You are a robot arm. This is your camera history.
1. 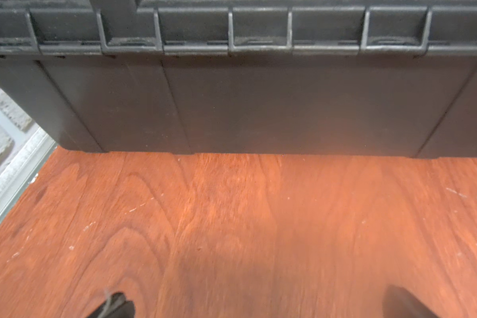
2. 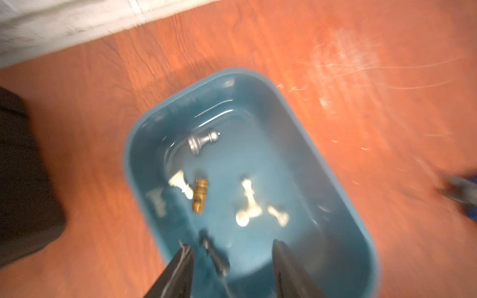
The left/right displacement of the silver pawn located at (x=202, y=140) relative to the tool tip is 0.044 meters to the left.
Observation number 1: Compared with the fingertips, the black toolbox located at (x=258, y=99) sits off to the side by 0.003 meters to the left.
